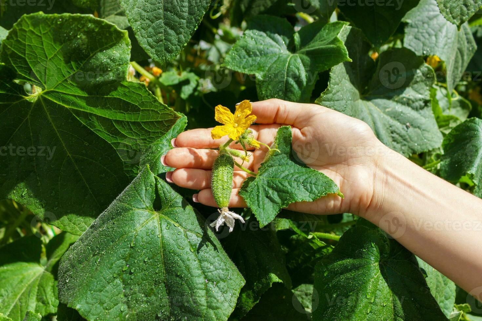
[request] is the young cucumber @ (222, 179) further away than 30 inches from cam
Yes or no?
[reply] No
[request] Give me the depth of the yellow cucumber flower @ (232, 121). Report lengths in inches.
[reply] 14.7 inches
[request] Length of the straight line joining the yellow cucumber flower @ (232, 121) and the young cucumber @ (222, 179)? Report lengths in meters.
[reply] 0.045 meters
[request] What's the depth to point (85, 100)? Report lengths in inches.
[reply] 14.8 inches
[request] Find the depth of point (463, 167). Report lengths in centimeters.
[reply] 45.9 centimeters
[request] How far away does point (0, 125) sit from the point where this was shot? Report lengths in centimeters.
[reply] 37.8 centimeters
